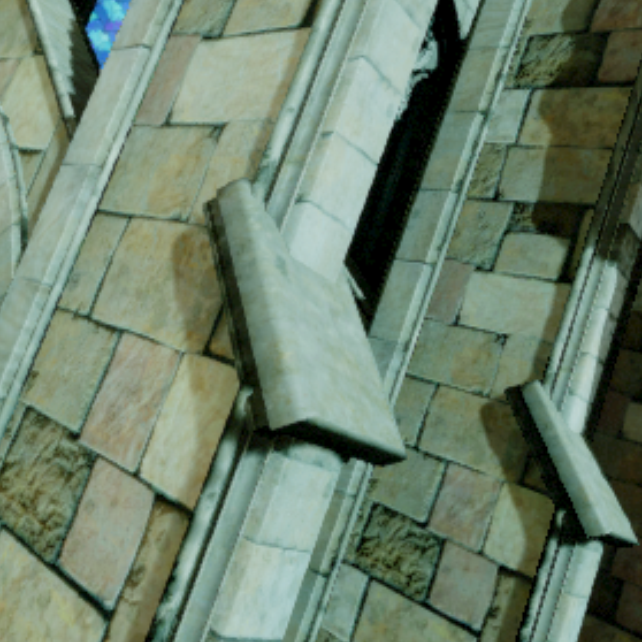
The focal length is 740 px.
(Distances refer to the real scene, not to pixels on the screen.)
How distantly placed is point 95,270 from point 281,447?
6.10 feet

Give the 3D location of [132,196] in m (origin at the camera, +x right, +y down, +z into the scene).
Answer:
(-1.22, -0.80, 4.50)

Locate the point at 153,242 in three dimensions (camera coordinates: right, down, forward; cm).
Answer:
(-101, -47, 424)

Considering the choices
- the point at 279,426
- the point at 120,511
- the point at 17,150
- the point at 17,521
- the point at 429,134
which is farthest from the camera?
the point at 429,134

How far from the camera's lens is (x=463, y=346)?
772cm

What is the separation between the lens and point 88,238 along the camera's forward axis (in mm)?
4639

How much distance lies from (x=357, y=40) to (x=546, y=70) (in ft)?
16.0

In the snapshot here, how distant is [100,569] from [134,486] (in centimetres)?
44

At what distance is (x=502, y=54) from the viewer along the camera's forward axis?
8479mm

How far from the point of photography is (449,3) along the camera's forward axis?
13.8m

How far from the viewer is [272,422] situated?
10.4 feet

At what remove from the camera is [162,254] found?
4.16m

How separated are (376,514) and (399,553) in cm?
44

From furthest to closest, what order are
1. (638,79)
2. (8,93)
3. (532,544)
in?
(638,79) → (532,544) → (8,93)

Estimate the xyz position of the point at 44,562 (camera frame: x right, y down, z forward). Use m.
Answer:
(-1.51, 1.29, 3.91)

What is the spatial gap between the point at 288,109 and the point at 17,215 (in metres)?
2.66

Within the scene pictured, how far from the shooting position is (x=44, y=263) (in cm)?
470

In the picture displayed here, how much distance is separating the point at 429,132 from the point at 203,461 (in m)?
12.1

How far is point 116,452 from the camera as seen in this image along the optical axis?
12.7ft

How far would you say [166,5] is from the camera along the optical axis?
16.1 feet

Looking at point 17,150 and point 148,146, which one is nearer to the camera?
point 148,146

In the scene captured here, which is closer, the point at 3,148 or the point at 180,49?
the point at 180,49
